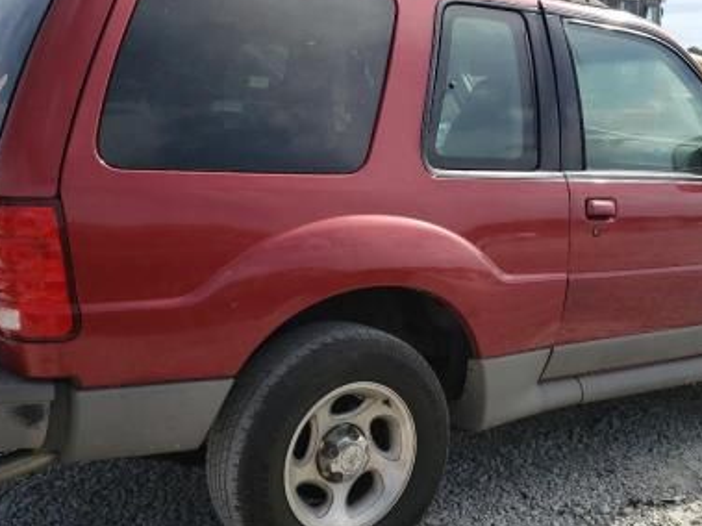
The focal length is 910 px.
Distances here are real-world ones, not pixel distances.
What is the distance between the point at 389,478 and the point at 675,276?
1.50 meters

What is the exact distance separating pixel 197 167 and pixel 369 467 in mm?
1099

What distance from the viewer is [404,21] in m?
2.96

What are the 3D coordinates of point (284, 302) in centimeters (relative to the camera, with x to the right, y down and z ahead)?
(-19, 11, 261)

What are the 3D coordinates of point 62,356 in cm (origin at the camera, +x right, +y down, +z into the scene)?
(-74, 24, 236)

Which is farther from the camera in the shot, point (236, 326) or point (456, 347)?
point (456, 347)

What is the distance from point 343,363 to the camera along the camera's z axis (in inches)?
106

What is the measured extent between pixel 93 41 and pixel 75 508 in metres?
1.77

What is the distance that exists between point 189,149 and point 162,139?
0.26 ft

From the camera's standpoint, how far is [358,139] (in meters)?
2.79

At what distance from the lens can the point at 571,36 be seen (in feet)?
11.2

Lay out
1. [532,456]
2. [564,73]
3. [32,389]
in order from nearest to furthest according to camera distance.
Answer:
1. [32,389]
2. [564,73]
3. [532,456]

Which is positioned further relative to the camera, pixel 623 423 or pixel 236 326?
pixel 623 423

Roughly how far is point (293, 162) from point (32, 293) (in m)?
0.81

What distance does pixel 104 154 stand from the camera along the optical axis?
2381 millimetres

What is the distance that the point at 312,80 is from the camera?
2744 mm

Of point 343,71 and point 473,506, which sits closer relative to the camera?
point 343,71

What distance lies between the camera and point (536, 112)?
324 centimetres

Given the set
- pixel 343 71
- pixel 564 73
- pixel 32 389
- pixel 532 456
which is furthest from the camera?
pixel 532 456

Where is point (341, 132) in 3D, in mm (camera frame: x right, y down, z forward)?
(-27, -395, 2768)

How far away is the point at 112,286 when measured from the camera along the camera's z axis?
93.8 inches

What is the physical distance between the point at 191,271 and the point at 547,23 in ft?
5.60

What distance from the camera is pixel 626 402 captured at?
466 cm
